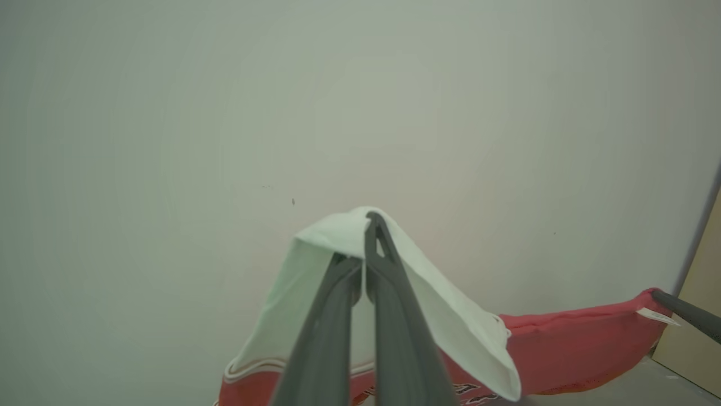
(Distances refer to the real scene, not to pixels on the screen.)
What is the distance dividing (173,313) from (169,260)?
2.70 inches

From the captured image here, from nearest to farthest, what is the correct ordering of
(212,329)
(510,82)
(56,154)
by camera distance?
(56,154), (212,329), (510,82)

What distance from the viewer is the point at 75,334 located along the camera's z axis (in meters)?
0.301

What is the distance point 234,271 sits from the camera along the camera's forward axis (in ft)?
1.132

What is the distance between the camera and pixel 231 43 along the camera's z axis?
0.305 meters

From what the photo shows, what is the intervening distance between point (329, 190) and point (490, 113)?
0.989 feet

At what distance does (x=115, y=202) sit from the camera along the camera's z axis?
29.3cm

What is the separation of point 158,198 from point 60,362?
9.01 inches

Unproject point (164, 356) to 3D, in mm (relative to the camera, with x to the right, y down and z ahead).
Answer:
(-241, 198, 336)

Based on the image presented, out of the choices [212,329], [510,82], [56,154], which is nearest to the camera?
[56,154]

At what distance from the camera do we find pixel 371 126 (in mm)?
367

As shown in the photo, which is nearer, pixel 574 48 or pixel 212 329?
pixel 212 329

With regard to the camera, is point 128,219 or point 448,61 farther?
point 448,61

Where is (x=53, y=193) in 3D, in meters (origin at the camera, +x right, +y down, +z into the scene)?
(-0.318, -0.005, 0.273)

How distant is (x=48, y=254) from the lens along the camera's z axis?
0.920 ft

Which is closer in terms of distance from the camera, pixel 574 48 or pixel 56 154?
pixel 56 154

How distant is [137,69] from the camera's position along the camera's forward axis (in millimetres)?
280

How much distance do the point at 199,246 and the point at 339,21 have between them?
1.070 ft

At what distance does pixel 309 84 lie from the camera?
33.6 centimetres

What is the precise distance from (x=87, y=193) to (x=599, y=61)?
30.94 inches

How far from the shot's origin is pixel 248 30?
1.019ft

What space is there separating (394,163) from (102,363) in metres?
0.441

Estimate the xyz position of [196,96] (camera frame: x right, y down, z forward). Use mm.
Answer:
(-178, -112, 302)
